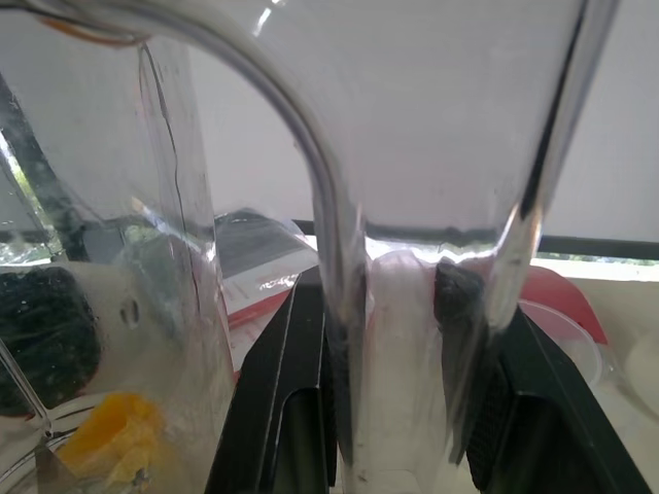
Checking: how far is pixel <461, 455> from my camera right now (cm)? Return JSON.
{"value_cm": 7.5}
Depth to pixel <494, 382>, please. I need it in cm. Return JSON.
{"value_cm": 6.4}
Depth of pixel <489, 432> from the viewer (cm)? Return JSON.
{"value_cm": 6.5}
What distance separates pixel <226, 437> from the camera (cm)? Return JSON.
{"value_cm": 5.7}
